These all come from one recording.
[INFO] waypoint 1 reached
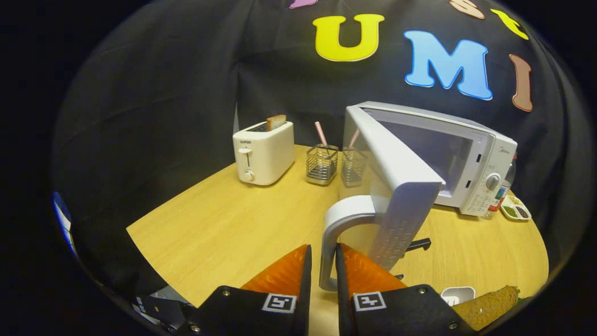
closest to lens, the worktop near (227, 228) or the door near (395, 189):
The door.
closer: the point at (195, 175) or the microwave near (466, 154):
The microwave near (466, 154).
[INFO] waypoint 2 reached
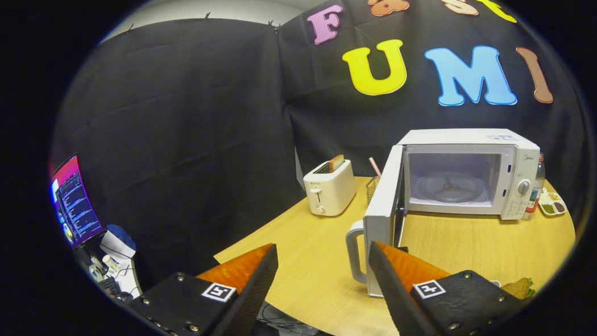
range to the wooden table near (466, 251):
0.238 m.
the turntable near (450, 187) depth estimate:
0.423 m.
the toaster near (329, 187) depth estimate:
0.552 m.
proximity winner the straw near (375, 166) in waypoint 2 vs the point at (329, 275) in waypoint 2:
The point at (329, 275) in waypoint 2.
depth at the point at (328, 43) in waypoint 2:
0.777 m.
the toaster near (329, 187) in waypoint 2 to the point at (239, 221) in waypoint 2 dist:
0.595 m.
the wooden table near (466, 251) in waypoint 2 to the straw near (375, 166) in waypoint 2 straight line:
0.477 m.
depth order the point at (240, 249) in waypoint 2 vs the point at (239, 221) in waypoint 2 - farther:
The point at (239, 221) in waypoint 2.
